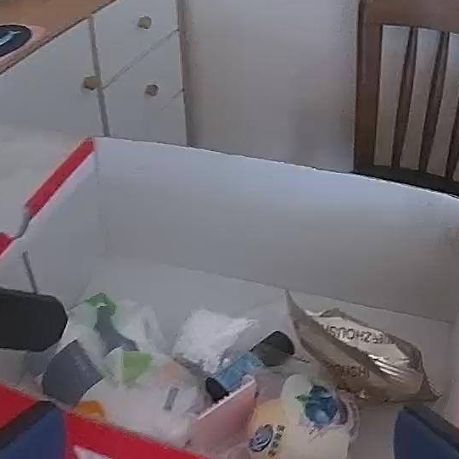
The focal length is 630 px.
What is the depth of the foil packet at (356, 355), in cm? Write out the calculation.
Actual size ~ 4.1 cm
Endpoints: (341, 388), (371, 326)
Size in pixels = sqrt((371 - 341)**2 + (388 - 326)**2) = 69 px
Distance = focal length * actual size / size in pixels = 630 * 4.1 / 69 = 37.4 cm
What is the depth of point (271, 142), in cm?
131.7
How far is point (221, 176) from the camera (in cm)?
42.5
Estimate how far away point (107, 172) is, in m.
0.454
